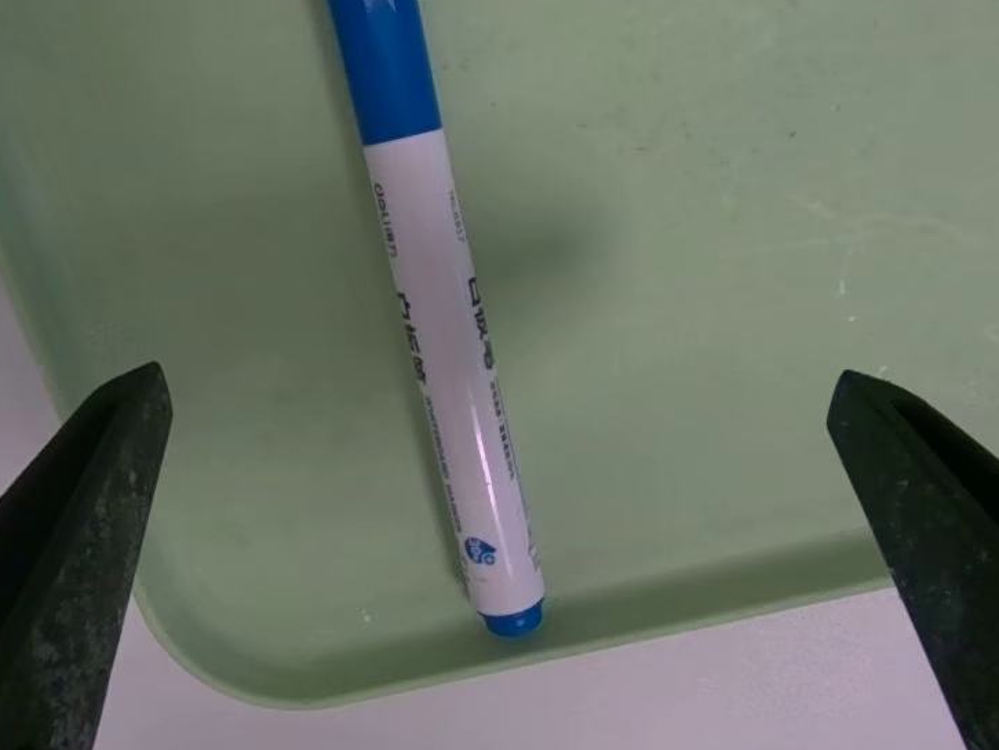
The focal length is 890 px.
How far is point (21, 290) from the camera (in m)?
0.18
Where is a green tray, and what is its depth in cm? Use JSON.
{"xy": [901, 153], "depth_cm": 17.3}
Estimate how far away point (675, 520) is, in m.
0.20
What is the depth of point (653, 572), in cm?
20.3
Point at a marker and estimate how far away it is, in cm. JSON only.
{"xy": [454, 349], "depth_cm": 17.3}
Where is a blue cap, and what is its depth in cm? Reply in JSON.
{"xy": [393, 87], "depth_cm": 15.8}
